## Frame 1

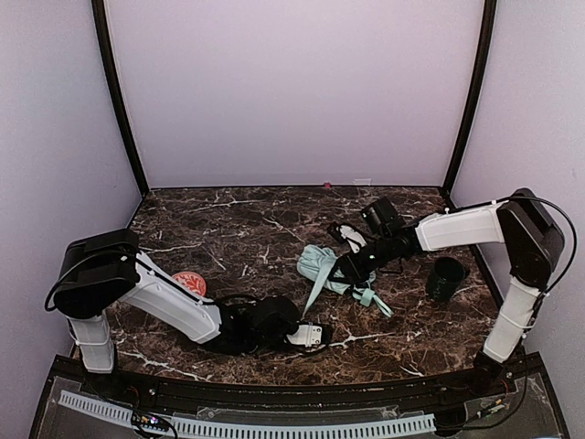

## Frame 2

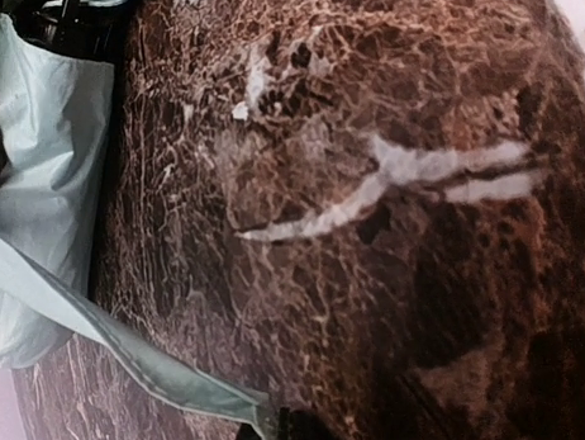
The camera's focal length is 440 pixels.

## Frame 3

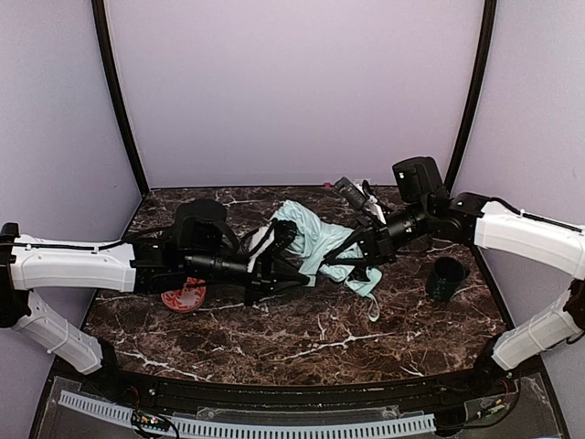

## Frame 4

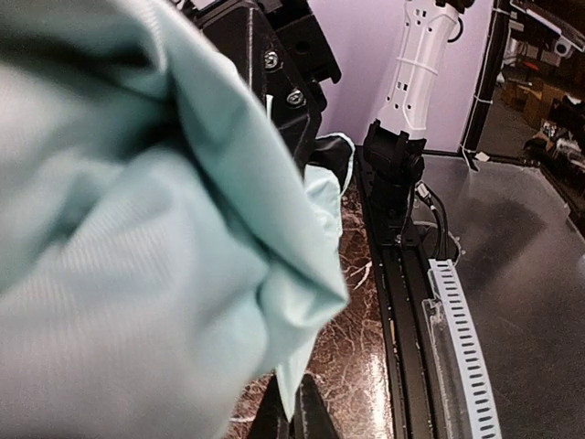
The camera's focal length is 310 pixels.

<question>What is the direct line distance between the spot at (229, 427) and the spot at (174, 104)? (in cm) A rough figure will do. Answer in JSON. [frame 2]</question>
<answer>{"answer_cm": 10}</answer>
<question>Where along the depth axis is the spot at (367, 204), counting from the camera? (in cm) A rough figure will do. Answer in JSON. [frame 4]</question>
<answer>{"answer_cm": 52}</answer>
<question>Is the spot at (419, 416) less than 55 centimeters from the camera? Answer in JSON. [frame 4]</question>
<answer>{"answer": true}</answer>
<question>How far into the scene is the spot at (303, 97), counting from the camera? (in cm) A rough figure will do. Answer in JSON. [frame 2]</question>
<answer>{"answer_cm": 9}</answer>
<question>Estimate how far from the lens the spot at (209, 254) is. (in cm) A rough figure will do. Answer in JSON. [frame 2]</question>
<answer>{"answer_cm": 12}</answer>
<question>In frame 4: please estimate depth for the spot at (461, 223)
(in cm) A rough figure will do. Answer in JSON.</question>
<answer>{"answer_cm": 49}</answer>
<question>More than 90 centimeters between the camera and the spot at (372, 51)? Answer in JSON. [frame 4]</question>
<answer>{"answer": false}</answer>
